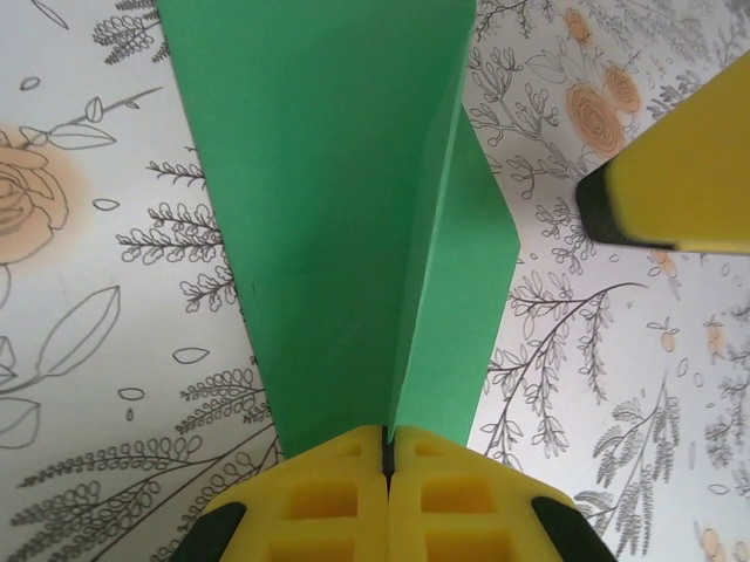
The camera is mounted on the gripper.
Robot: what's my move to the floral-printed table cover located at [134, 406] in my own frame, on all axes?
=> 5.0 cm left / 1.1 cm up / 0.0 cm back
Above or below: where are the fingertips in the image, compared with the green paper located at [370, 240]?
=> below
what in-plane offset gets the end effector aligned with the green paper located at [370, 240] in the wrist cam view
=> 0.4 cm left / 2.7 cm up
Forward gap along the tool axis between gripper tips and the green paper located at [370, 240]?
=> 4.8 cm
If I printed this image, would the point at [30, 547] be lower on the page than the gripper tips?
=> yes
